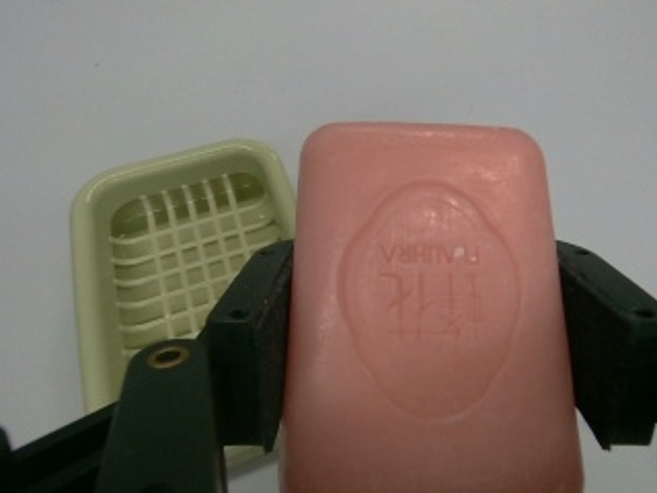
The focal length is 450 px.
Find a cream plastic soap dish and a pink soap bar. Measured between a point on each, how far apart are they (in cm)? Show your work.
Cream plastic soap dish: pixel (177, 214), depth ≈ 19.4 cm
Pink soap bar: pixel (430, 401), depth ≈ 7.3 cm
Difference across the image ≈ 10.2 cm
Depth difference = 19.4 - 7.3 = 12.1 cm
Distance = √(difference across the image² + depth difference²) = √(10.2² + 12.1²) = 15.8 cm
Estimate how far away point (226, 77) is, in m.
0.254
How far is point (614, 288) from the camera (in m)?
0.075
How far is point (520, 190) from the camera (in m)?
0.083
